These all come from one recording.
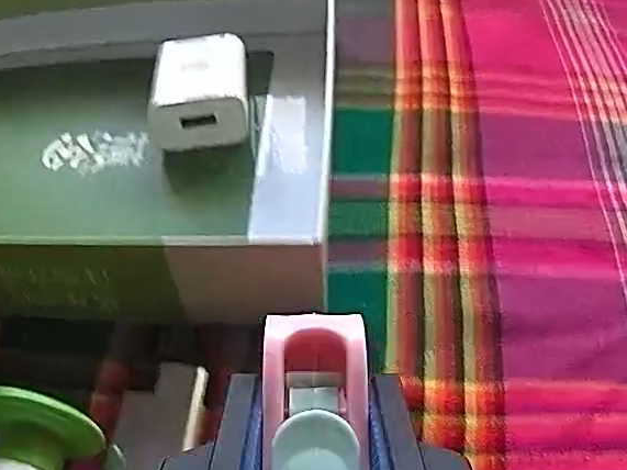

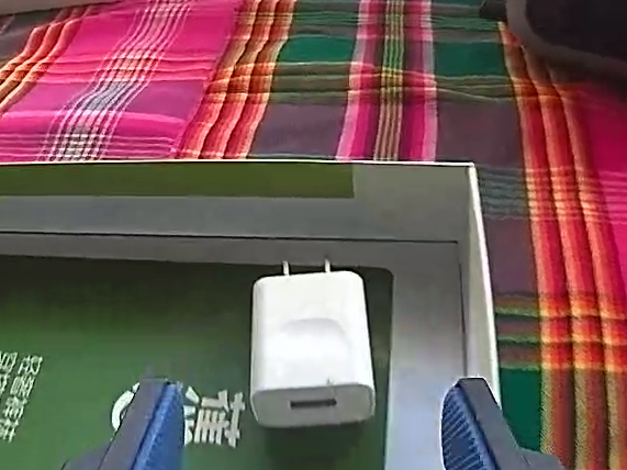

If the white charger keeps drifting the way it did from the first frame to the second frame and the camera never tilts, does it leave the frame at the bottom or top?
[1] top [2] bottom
2
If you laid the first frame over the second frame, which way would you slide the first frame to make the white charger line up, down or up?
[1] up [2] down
2
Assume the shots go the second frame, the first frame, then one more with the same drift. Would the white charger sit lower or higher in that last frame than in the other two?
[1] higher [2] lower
1
